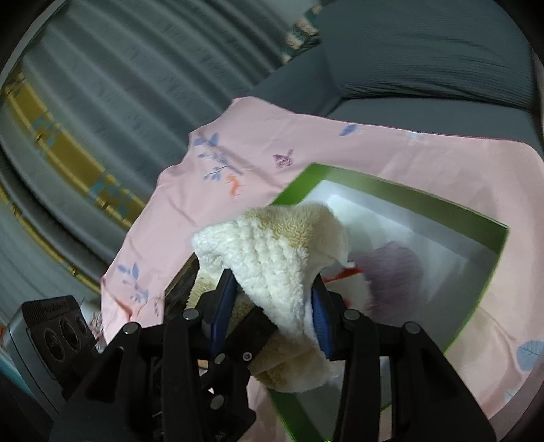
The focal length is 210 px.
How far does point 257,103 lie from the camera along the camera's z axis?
578mm

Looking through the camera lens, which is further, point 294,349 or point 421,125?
point 421,125

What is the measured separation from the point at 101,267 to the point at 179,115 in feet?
3.406

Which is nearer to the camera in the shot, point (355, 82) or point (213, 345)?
point (213, 345)

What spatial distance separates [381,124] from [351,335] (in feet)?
1.515

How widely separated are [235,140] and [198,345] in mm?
580

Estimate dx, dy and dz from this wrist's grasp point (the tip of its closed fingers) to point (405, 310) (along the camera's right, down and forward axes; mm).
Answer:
(122, 44, 23)

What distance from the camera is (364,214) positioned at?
259 millimetres

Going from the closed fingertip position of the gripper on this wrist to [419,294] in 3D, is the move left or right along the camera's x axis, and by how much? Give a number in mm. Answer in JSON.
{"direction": "right", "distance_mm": 137}

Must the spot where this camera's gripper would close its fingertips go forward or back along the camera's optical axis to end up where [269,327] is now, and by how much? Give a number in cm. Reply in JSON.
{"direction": "back", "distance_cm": 3.3}

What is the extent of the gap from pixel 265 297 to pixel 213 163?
0.565 meters

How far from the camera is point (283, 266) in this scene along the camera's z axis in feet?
0.322

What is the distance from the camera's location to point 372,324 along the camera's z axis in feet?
0.227

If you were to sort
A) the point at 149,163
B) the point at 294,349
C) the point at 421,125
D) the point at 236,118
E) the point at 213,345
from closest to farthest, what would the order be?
the point at 213,345 → the point at 294,349 → the point at 421,125 → the point at 236,118 → the point at 149,163

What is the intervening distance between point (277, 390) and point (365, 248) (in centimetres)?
18.4

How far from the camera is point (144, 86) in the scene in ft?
2.454

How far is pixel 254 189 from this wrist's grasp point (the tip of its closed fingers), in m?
0.407

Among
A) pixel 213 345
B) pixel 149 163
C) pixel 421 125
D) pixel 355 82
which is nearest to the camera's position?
pixel 213 345

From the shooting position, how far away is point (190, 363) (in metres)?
0.050

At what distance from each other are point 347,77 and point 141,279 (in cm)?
97.2

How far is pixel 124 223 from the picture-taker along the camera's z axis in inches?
36.92

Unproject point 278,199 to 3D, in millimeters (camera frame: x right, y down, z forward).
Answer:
(8, -33, 296)

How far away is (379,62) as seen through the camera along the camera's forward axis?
348mm

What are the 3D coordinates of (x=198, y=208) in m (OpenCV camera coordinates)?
(-0.231, -0.044, 0.616)

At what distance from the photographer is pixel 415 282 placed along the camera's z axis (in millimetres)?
161

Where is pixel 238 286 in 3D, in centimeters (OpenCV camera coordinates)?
(-1.8, 3.3, 10.5)

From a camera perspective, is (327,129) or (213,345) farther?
(327,129)
